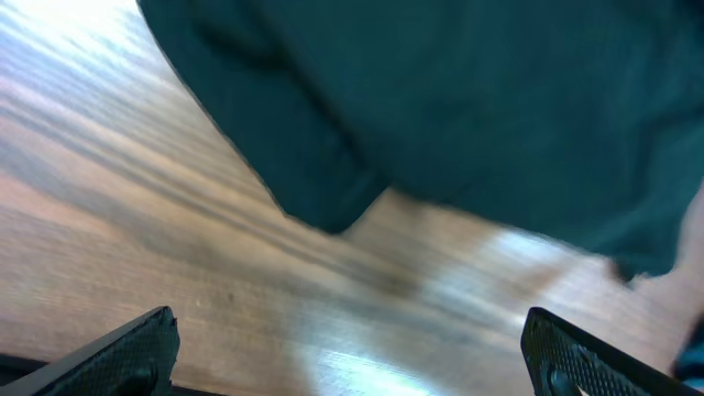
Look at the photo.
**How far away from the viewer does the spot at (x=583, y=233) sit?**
30.4 centimeters.

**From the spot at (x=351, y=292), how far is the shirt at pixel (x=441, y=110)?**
14.1 centimeters.

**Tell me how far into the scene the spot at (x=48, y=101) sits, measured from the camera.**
18.1 centimeters.

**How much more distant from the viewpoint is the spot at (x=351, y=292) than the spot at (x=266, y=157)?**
4.5 centimeters.

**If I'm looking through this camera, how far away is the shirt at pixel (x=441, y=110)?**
23.8 centimeters.

